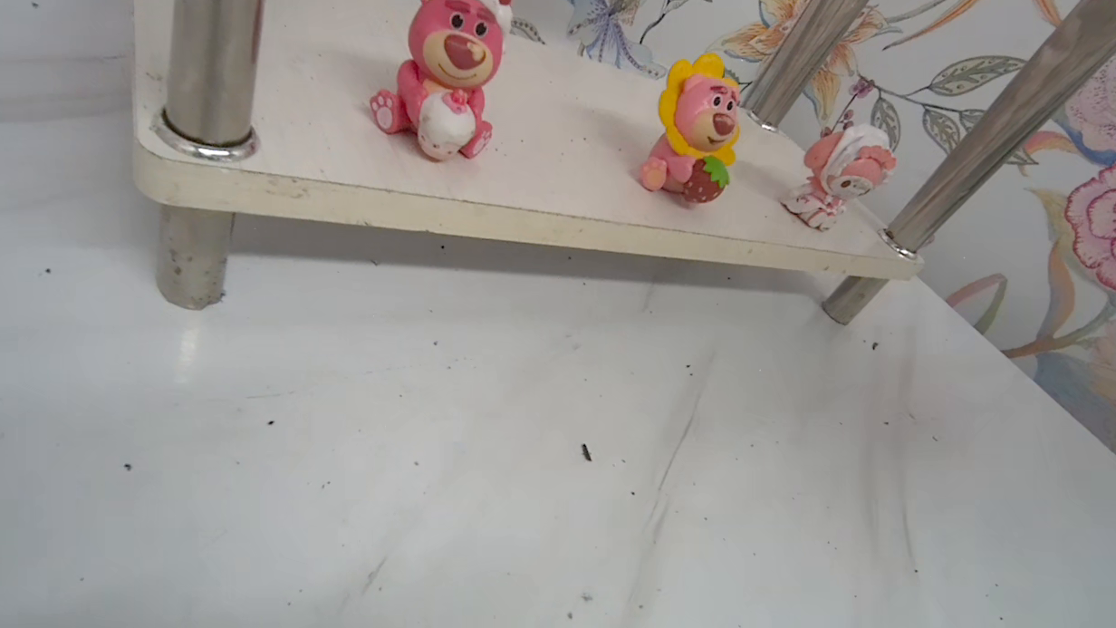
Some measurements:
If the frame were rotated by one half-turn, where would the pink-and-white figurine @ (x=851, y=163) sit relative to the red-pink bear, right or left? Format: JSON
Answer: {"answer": "left"}
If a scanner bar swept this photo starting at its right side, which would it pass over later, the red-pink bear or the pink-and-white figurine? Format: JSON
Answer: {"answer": "the red-pink bear"}
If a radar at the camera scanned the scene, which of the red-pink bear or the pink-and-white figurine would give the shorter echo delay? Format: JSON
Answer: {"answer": "the red-pink bear"}
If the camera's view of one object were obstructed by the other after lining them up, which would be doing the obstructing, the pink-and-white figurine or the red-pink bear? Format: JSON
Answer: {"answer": "the red-pink bear"}
